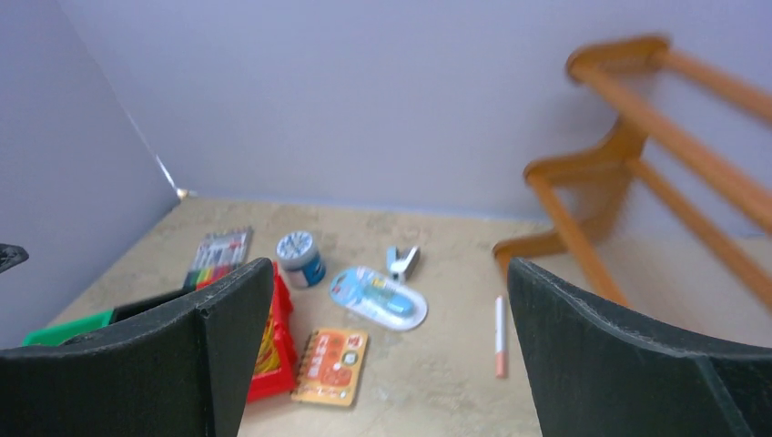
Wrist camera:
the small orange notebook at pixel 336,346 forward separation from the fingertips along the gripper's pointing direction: 5 inches.
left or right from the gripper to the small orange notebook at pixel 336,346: Left.
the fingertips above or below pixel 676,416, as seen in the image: Above.
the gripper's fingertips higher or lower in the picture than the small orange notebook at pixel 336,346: Higher.
